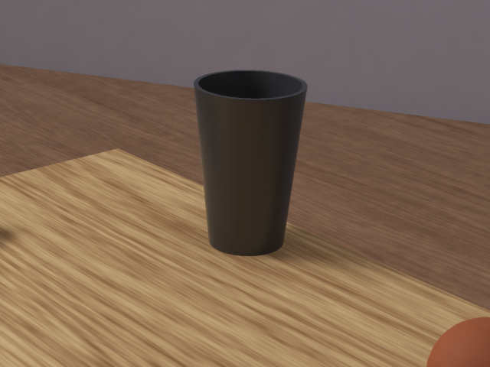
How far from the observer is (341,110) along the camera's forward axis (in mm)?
4127

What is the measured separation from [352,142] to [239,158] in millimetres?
3144

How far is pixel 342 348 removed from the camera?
541 millimetres

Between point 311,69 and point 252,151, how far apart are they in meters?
3.61

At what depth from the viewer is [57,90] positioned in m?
4.30

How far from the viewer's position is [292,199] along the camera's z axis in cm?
317.5

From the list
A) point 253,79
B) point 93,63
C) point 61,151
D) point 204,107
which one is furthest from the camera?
point 93,63

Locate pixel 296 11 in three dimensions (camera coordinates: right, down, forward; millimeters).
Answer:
(216, -721, 4119)

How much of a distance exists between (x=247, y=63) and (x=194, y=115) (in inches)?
16.74

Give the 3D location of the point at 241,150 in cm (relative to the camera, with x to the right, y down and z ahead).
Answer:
(-0.2, -2.1, 61.5)

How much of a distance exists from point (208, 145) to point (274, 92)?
68mm

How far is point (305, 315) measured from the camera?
0.57 meters

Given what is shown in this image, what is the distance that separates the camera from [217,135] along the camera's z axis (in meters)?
0.62

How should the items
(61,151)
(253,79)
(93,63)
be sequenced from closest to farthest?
(253,79) → (61,151) → (93,63)

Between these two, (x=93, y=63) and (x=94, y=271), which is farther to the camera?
(x=93, y=63)

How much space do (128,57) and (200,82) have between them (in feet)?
12.76

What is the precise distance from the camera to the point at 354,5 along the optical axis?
402.8cm

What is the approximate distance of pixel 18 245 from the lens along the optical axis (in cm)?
65.5

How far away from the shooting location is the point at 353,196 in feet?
10.52

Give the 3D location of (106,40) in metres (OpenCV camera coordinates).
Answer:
(-0.627, -0.651, 4.472)

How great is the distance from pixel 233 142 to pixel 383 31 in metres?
3.51

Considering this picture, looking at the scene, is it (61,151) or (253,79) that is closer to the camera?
(253,79)

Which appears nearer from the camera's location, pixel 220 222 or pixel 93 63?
pixel 220 222
